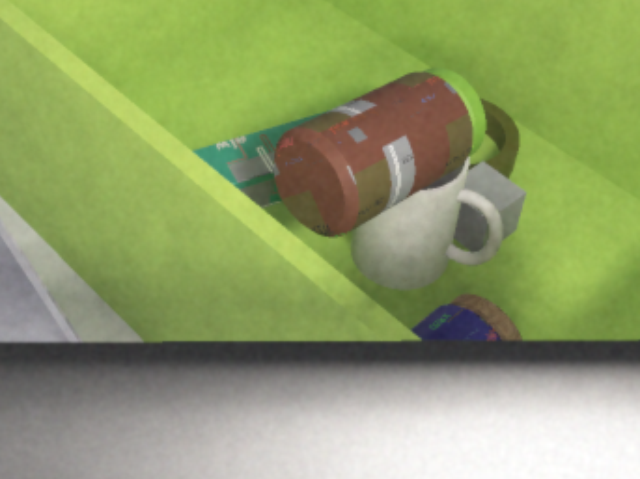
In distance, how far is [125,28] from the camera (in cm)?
86.7

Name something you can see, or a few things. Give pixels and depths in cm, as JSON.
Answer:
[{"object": "jar", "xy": [377, 150], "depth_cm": 60.6}]

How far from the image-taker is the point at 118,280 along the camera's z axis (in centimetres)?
70.1

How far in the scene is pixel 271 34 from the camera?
963 mm

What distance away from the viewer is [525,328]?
2.452 ft

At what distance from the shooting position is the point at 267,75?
92.2 centimetres

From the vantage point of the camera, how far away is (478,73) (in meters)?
0.898

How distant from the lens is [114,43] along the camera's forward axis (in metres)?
0.868

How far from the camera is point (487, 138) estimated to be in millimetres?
879
